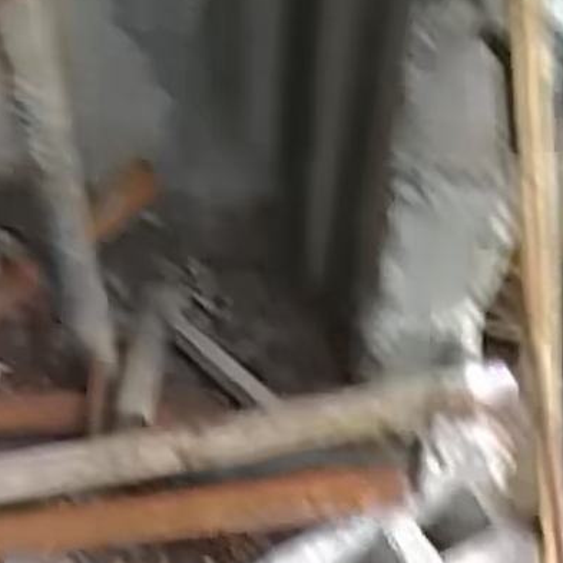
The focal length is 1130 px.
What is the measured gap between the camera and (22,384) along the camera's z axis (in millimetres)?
1374

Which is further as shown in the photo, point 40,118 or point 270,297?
point 270,297

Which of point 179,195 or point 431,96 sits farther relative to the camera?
point 179,195

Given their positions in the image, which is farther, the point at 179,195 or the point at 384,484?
the point at 179,195

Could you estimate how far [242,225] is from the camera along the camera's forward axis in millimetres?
1603

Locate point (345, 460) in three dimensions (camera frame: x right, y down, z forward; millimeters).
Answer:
(70, 196, 1227)

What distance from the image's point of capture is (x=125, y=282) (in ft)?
5.263

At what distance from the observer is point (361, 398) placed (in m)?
1.191

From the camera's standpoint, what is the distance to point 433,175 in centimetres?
106.6

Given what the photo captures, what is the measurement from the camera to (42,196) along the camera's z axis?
1066mm

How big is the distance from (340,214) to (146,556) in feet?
1.673

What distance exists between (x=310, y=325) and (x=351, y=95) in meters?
0.330

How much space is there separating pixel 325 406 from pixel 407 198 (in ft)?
0.778

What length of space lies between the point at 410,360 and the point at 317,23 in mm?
448

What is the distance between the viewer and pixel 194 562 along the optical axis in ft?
4.375

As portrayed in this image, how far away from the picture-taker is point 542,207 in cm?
84.1

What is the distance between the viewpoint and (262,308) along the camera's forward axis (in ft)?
5.176

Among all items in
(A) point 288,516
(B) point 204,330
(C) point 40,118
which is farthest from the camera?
(B) point 204,330

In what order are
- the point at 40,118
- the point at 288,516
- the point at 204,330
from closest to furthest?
the point at 40,118 < the point at 288,516 < the point at 204,330

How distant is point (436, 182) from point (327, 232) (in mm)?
461

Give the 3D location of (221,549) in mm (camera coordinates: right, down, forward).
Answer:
(-72, 321, 1330)

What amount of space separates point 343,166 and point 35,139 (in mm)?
564

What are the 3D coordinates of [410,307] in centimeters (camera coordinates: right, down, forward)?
(13.4, 2.8, 120.2)
